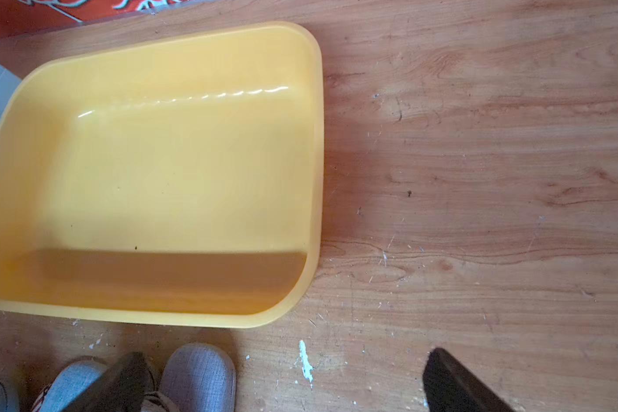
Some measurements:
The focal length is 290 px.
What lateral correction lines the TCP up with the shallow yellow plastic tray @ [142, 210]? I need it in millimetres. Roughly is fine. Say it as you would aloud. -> Left one hundred sixty-five millimetres.
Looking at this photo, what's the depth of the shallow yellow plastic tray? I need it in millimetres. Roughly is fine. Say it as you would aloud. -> Three hundred twenty-nine millimetres.
